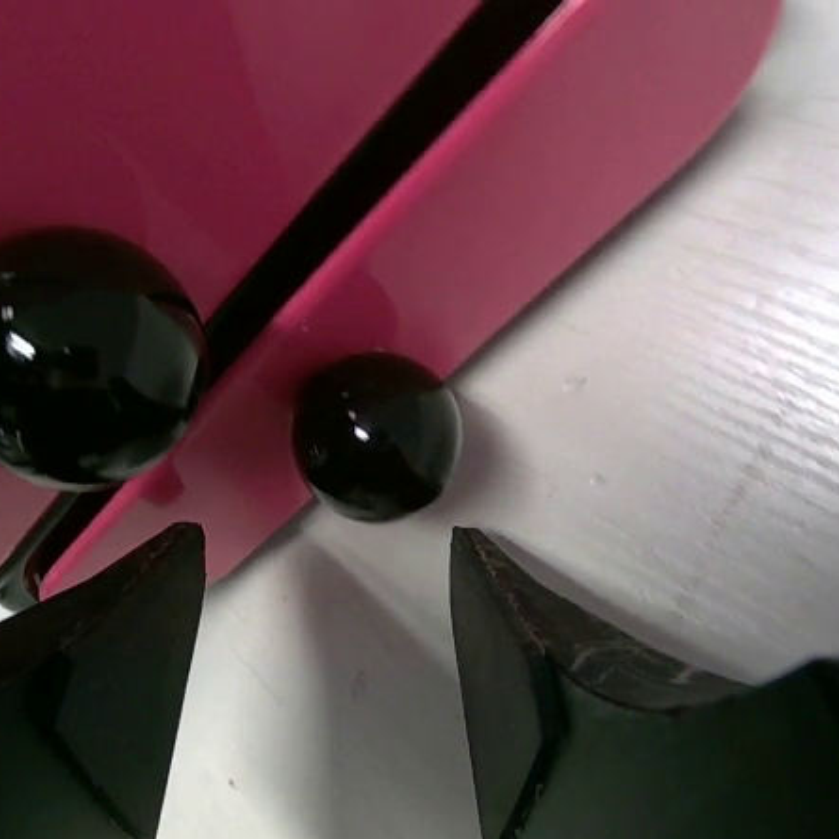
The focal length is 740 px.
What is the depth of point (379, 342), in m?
0.133
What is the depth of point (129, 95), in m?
0.080
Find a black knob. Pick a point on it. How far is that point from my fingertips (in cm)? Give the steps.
Where the fingertips would meet: pixel (323, 543), depth ≈ 14.9 cm
Black knob: pixel (68, 338), depth ≈ 8.2 cm
Forward = object depth − fingertip depth = 8.2 − 14.9 = -6.7 cm
Right of the fingertips ≈ -2.6 cm
Down from the fingertips ≈ -3.0 cm
Distance = √(forward² + right² + down²) = √((-6.7)² + (-2.6)² + (-3.0)²) = 7.8 cm
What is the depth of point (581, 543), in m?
0.143
